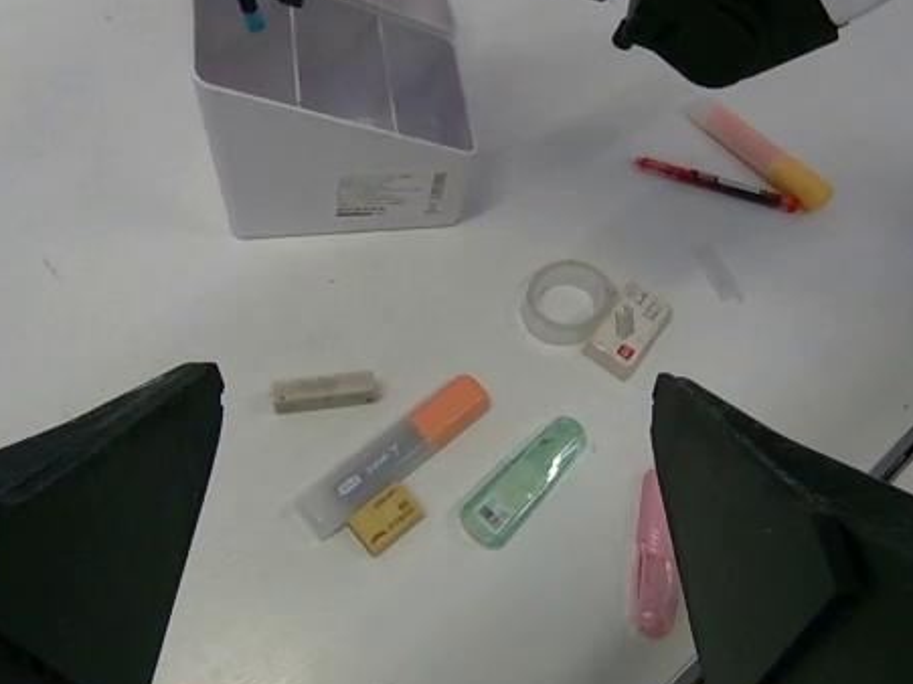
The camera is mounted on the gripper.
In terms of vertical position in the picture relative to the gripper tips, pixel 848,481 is further down.
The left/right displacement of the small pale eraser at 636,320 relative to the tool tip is 11 cm right.
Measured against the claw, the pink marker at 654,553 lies right.
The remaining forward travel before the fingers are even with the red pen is 33 cm.
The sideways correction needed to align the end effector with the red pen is 15 cm right.
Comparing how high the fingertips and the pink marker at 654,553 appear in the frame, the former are higher.
